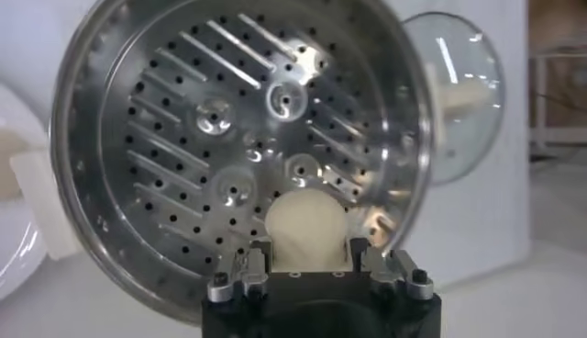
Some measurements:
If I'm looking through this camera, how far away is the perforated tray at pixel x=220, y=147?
That's 0.291 m.
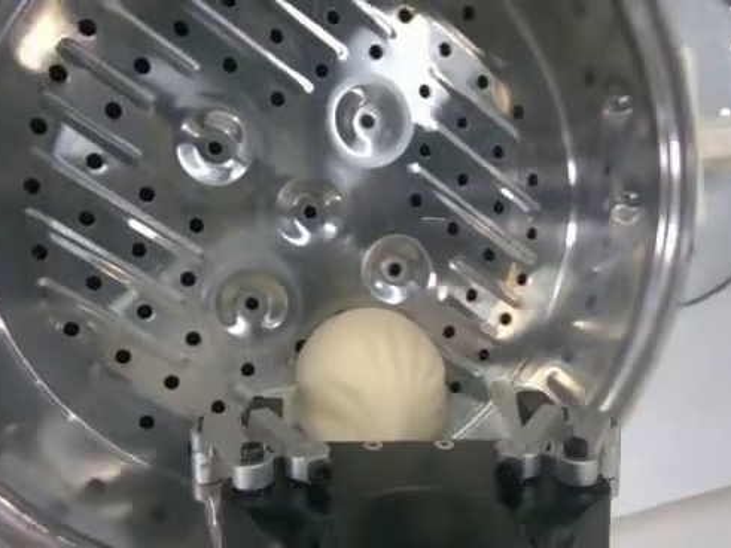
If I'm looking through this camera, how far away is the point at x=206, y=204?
That's 0.225 m.
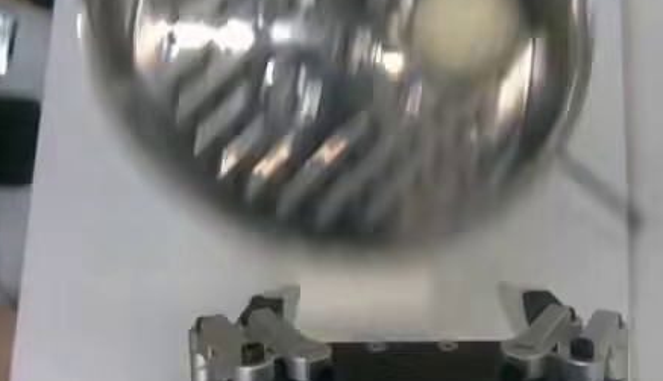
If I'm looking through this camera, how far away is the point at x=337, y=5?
That's 0.354 m.
